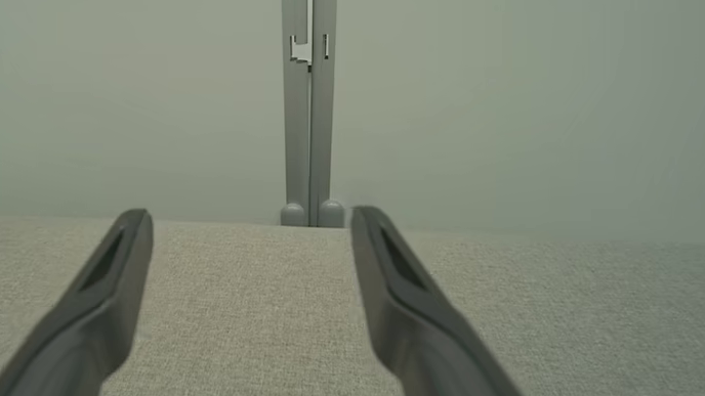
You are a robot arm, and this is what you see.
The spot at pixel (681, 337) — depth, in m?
0.361

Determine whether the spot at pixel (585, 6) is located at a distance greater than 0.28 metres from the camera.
yes

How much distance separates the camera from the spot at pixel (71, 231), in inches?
16.7

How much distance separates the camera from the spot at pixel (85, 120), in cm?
68.7

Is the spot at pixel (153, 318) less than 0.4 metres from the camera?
yes

